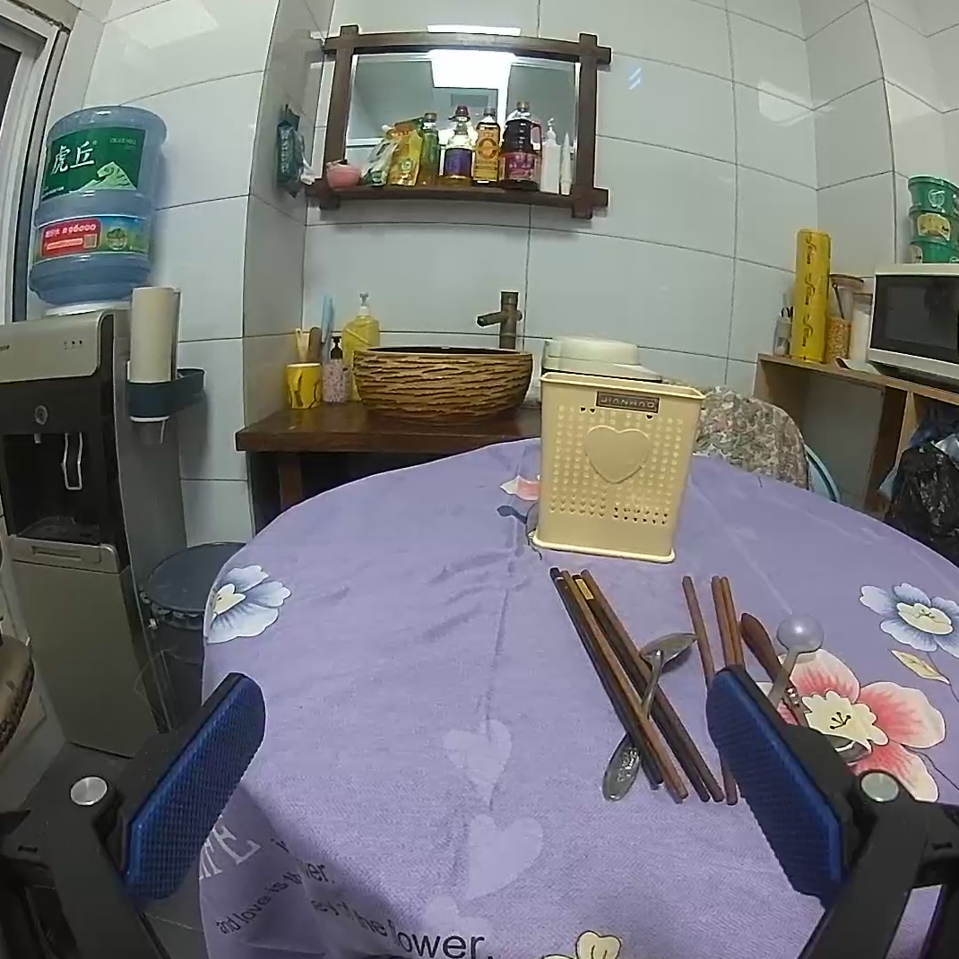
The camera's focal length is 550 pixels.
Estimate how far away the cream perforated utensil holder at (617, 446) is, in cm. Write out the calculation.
Physical size ≈ 12.8 cm
Edges: (542, 458), (687, 475)
Apparent size = √((687 - 542)² + (475 - 458)²) = 146 px
Distance = focal length · physical size / apparent size = 550 · 12.8 / 146 = 48.2 cm
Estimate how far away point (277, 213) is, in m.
1.033
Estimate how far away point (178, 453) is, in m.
1.034
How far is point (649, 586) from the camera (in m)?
0.435
